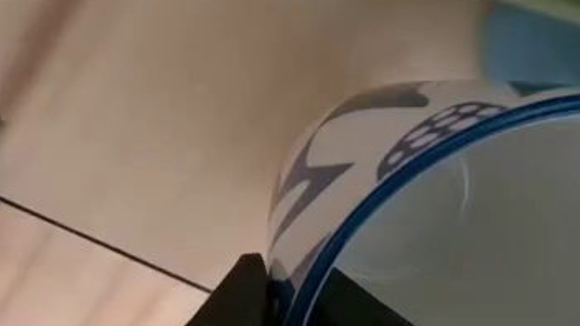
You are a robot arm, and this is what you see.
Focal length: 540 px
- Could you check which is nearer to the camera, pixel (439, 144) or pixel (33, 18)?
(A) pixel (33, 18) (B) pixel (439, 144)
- (B) pixel (439, 144)
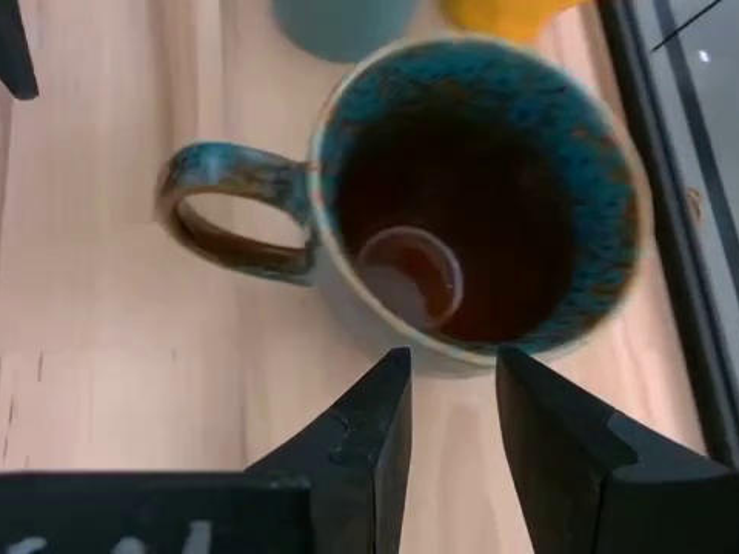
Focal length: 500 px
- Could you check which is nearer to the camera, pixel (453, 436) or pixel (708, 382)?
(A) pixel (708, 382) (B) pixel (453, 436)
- (B) pixel (453, 436)
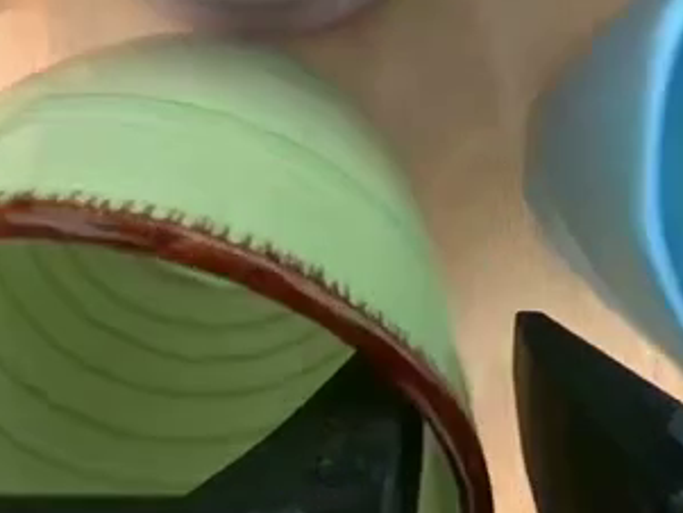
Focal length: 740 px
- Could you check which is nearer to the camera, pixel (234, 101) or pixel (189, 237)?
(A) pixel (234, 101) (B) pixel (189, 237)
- (B) pixel (189, 237)
